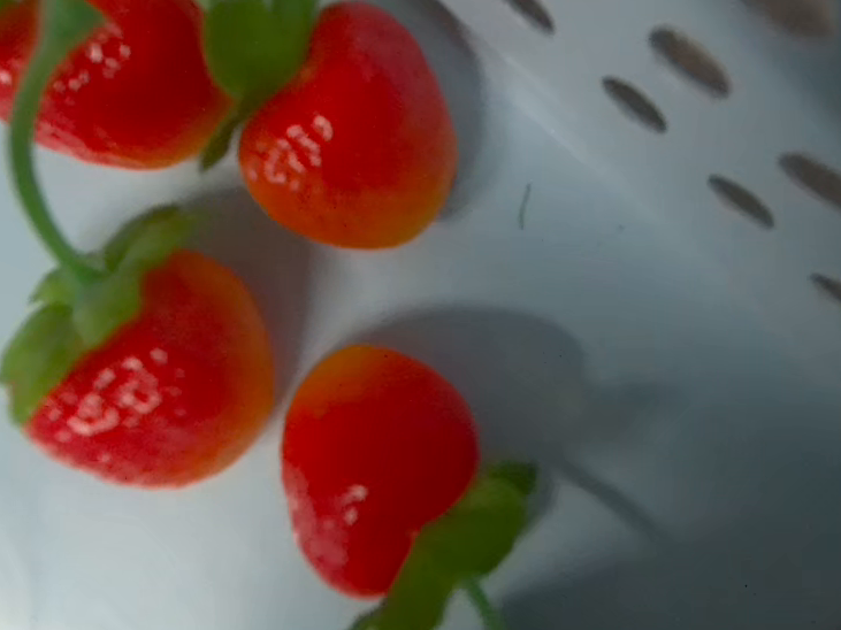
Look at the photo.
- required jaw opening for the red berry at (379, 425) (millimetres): 21
